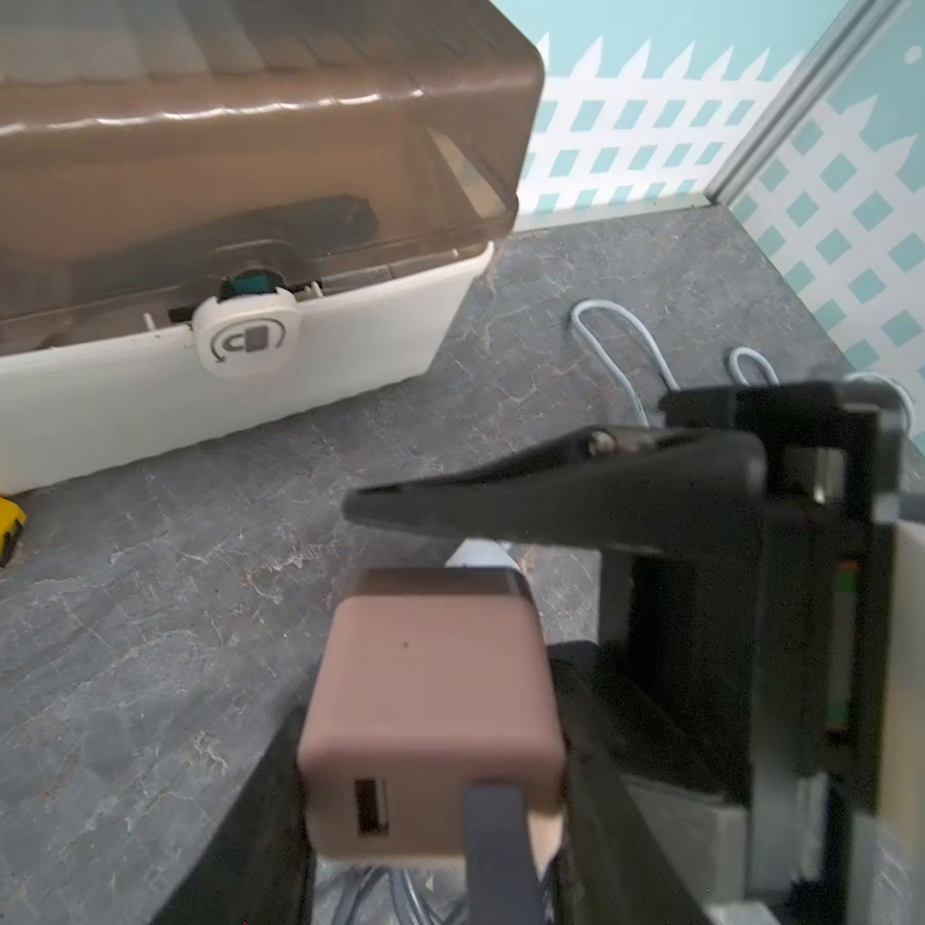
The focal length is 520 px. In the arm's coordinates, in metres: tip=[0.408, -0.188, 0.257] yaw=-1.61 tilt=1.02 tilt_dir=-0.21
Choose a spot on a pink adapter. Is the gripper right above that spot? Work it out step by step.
Pink adapter: at (432, 704)
Where the gripper would land: (317, 760)
Gap right in the picture ~ -0.005 m, ignoring height (the point only appears right of the landing spot because of the viewpoint)
Gap up in the picture ~ 0.004 m
Picture right, in the arm's axes = (cos(yaw), sin(yaw)) = (cos(-1.61), sin(-1.61)) = (-0.039, -0.999)
Picture up, in the arm's axes = (-sin(yaw), cos(yaw)) = (0.999, -0.039)
Move = gap right * picture right + gap up * picture up = -0.005 * (-0.039, -0.999) + 0.004 * (0.999, -0.039) = (0.004, 0.005) m
New position = tip + move = (0.408, -0.188) + (0.004, 0.005) = (0.412, -0.183) m
Distance to move = sqrt(0.004**2 + 0.005**2) = 0.006 m
Lined up (within 0.02 m)? 0.006 < 0.02, so yes
